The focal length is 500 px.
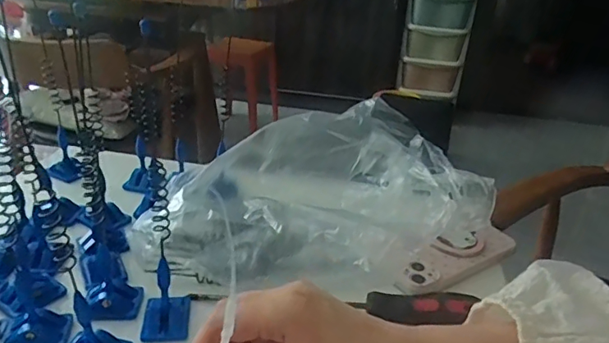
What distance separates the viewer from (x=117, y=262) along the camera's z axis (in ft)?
1.44

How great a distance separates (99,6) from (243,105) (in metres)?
1.10

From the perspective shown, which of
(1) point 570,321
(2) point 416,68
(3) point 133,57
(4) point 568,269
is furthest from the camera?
(2) point 416,68

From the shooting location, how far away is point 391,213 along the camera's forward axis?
1.567 feet

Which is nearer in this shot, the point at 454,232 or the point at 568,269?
the point at 568,269

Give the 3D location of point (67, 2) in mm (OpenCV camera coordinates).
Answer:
(-799, -569, 1677)

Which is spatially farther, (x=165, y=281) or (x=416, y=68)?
(x=416, y=68)

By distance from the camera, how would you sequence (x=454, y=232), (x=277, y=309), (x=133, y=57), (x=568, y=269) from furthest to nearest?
(x=133, y=57) > (x=454, y=232) > (x=568, y=269) > (x=277, y=309)

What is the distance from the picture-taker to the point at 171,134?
162.5cm

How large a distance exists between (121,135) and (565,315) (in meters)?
1.40

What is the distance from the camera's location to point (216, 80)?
8.421ft

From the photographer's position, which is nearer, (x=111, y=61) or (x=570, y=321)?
(x=570, y=321)

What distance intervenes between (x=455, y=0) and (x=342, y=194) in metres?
2.31

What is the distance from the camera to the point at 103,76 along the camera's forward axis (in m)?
1.72

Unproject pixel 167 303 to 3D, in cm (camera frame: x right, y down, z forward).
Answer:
(-10.5, 10.1, 38.2)

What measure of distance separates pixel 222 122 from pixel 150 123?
3.624 feet

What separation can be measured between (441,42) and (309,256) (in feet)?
8.21

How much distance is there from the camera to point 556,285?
0.33 metres

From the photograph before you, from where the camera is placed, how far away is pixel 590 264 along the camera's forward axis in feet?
7.04

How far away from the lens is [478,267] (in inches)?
18.12

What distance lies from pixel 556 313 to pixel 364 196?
23.8 cm

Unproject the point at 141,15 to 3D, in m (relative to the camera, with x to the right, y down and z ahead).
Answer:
(-0.562, -0.540, 1.715)

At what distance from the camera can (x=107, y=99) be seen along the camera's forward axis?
1.44 m
